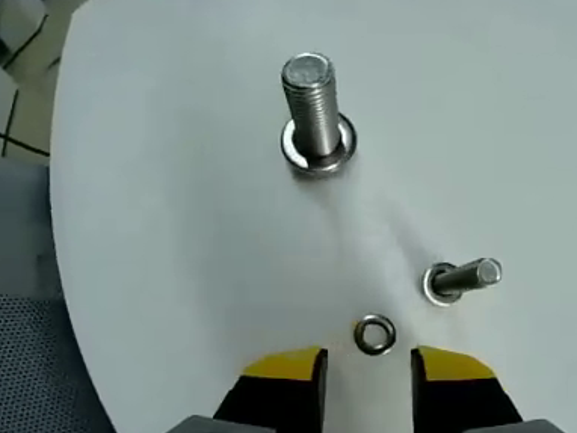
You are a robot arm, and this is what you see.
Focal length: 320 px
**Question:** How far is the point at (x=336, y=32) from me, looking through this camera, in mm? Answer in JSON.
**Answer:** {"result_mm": 190}

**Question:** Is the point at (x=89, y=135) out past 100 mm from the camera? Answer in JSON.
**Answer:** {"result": true}

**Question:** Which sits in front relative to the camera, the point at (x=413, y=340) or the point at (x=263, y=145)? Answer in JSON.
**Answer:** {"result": "point at (x=413, y=340)"}

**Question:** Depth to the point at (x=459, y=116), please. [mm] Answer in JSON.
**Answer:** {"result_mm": 157}

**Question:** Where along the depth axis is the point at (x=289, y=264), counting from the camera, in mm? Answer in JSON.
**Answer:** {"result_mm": 152}

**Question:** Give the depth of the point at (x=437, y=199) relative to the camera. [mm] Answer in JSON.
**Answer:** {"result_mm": 147}

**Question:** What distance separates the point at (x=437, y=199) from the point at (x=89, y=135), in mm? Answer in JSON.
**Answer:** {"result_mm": 246}

